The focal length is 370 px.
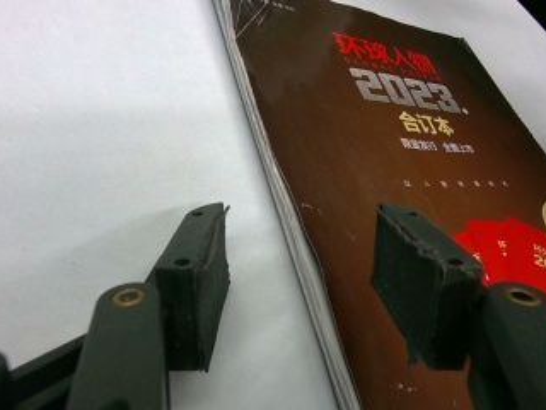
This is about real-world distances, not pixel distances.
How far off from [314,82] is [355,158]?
43 millimetres

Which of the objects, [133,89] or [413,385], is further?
[133,89]

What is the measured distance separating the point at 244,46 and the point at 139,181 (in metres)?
0.083

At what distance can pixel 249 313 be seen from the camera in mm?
109

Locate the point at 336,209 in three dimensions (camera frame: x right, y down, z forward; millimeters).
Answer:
(24, 2, 139)

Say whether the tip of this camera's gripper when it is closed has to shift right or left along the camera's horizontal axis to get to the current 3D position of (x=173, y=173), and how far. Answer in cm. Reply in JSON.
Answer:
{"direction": "left", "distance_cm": 4.2}

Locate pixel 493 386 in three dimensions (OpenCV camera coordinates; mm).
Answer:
(37, 30, 62)

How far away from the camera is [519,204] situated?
20.1 cm

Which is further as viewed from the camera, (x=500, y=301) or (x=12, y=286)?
(x=12, y=286)

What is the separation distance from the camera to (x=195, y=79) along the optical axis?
5.92 inches

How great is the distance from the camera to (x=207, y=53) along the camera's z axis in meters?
0.162

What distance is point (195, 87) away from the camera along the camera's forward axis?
0.485 feet

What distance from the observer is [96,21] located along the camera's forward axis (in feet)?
0.471

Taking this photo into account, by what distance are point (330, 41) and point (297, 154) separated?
92 millimetres

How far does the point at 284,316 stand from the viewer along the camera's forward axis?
0.113m

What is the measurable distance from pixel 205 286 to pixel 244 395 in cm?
4.3

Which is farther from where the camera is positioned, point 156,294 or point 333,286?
point 333,286

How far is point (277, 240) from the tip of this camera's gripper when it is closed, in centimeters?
1.6

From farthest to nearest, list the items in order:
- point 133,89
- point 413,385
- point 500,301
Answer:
point 133,89, point 413,385, point 500,301

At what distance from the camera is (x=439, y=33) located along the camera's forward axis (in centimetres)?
28.1

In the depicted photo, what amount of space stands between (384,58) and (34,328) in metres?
0.215

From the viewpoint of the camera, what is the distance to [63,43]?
13.2 cm

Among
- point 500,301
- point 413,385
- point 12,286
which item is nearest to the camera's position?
point 500,301

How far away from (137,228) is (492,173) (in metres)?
0.189

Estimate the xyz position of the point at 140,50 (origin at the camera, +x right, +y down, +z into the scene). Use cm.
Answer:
(-5.3, -6.1, 14.6)

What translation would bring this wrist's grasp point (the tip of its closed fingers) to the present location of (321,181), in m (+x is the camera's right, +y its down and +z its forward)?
(0.010, -0.016, 0.029)

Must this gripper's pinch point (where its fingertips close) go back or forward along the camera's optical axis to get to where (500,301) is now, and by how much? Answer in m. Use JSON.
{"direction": "back", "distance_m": 0.051}
